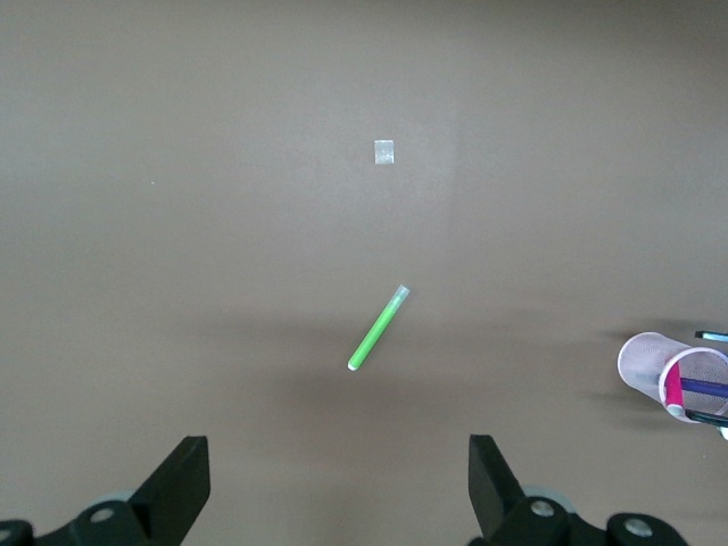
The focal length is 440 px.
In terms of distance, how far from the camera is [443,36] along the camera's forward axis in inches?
21.33

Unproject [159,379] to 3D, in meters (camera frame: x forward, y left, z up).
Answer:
(0.598, 0.283, -0.138)

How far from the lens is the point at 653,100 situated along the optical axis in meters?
0.550

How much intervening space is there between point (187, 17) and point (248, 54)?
0.086 meters

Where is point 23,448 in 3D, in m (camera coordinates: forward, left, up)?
(0.610, 0.480, -0.238)

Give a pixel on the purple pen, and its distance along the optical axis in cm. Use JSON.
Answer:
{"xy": [709, 388], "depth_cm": 51.1}

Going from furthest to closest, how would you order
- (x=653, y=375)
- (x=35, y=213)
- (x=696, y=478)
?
(x=696, y=478)
(x=35, y=213)
(x=653, y=375)

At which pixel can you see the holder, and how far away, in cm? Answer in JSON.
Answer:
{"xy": [648, 362], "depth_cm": 53.3}

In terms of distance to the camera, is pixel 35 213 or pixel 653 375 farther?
pixel 35 213

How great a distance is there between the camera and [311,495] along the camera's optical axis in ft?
2.026

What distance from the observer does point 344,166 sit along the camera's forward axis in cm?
56.2

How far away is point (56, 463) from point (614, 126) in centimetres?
87.8

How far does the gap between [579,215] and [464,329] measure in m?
0.209

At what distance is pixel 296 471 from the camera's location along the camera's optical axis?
0.613 m

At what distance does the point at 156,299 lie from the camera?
58.4 centimetres

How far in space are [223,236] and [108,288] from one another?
0.562ft

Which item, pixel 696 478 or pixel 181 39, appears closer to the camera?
pixel 181 39

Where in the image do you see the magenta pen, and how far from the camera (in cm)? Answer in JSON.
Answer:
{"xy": [675, 388], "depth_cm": 49.8}

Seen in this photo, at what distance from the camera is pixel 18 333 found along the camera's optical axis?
590 millimetres

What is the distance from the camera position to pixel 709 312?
23.00 inches
